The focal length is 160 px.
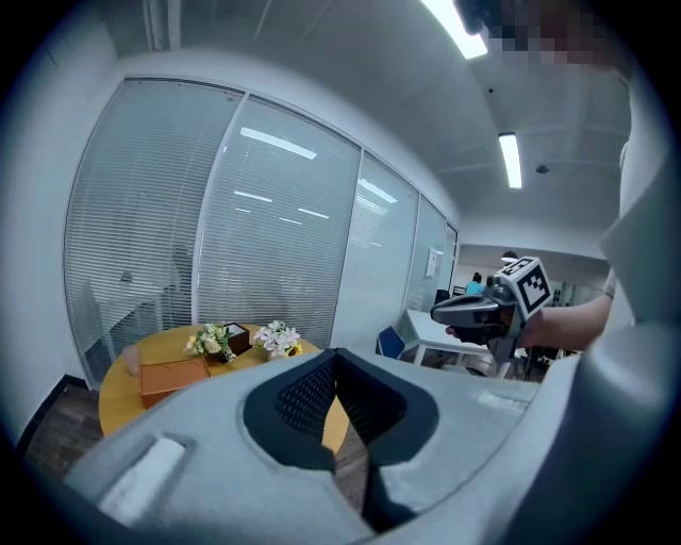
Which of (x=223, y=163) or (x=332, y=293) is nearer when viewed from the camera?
(x=223, y=163)

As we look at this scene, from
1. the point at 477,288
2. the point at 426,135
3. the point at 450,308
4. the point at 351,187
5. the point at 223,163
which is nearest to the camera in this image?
the point at 450,308

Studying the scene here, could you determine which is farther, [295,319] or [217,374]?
[295,319]

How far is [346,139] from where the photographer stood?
1.287 meters

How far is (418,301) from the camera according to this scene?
2.415 m

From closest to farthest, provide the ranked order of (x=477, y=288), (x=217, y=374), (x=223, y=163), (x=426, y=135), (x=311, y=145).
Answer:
(x=217, y=374)
(x=223, y=163)
(x=311, y=145)
(x=426, y=135)
(x=477, y=288)

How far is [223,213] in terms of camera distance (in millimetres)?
870

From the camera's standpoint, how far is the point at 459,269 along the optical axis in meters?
3.465

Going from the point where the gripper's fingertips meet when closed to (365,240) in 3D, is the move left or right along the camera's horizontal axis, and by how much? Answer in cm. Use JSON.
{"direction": "right", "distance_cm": 26.9}

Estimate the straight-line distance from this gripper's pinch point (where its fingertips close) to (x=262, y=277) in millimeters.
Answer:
1099

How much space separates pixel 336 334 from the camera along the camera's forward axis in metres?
1.517

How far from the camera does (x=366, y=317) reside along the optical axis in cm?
172.7

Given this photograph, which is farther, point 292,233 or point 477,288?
point 477,288

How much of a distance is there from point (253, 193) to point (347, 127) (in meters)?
1.134

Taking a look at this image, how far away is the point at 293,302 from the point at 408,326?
188.3 centimetres

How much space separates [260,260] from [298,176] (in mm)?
693

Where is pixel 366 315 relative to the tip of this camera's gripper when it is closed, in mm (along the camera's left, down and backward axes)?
(-312, 451, -1611)

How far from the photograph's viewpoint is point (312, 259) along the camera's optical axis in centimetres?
127.1

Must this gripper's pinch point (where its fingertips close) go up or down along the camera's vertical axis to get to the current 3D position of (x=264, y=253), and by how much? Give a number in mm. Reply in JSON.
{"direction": "up", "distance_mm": 166}

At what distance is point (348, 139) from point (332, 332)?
1.865m

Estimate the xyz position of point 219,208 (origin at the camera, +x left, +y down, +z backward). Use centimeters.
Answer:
(74.6, -39.3, -85.0)

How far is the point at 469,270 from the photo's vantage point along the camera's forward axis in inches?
128.62

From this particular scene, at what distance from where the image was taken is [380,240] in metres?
1.689

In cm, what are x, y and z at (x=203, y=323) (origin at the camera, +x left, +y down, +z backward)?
(89.8, 35.7, -86.8)

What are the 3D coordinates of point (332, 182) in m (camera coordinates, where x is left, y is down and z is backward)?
(0.043, -0.751, -1.279)

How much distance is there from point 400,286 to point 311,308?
4.183ft

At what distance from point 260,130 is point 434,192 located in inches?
104.50
